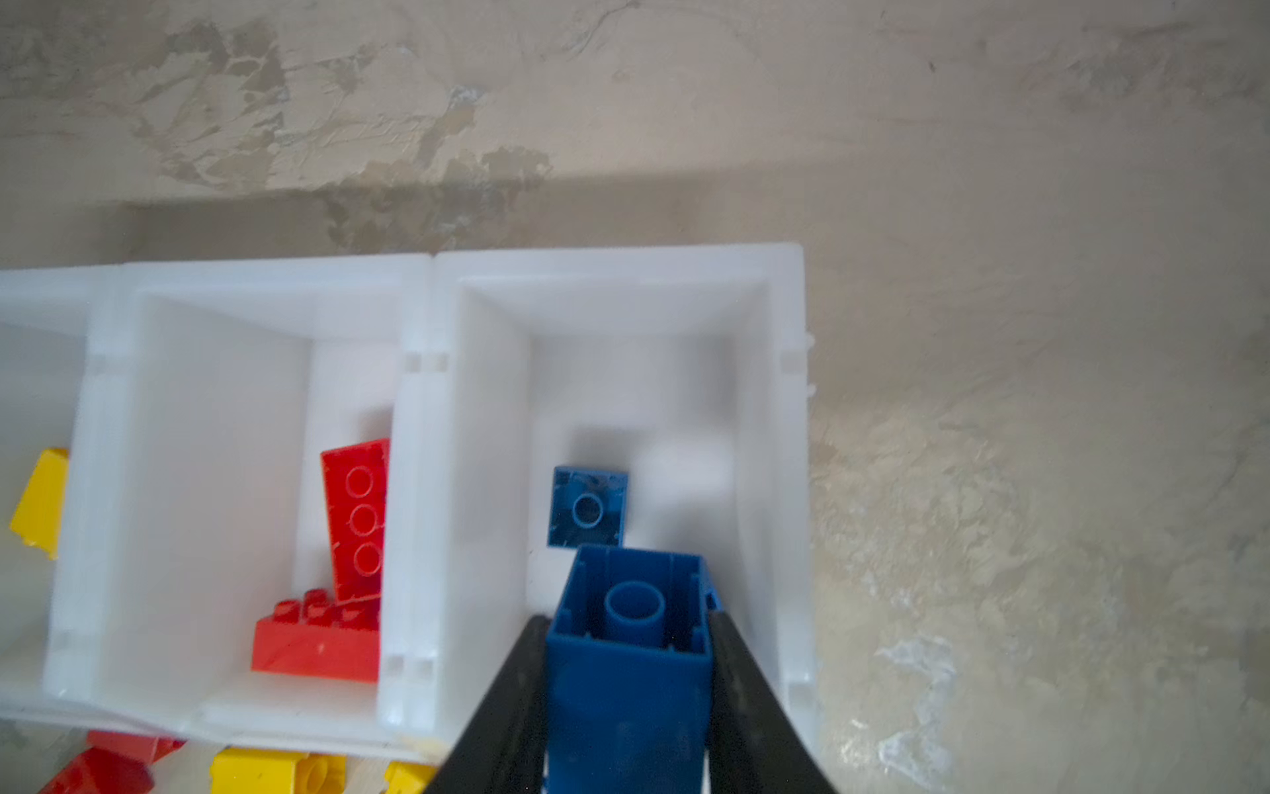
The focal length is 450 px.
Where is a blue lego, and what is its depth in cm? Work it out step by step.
Position in the image: (645, 704)
Endpoints: (547, 668), (710, 677)
Size in pixels = √((710 − 547)² + (677 − 668)²) = 163 px
Physical size ≈ 2.9 cm
Depth = focal length × physical size / size in pixels = 450 × 2.9 / 163 = 8.0 cm
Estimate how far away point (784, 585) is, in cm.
13.0
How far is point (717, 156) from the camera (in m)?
0.23
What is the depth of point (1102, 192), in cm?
20.5
